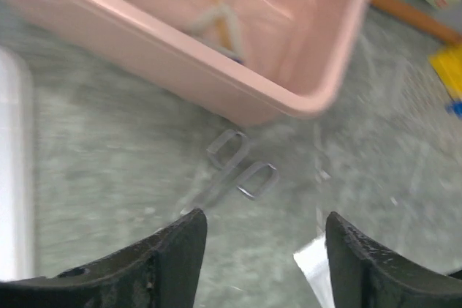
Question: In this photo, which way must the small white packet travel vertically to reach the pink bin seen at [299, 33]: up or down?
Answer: up

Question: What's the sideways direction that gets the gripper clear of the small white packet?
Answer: left

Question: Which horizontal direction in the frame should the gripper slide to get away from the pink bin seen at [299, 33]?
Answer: left

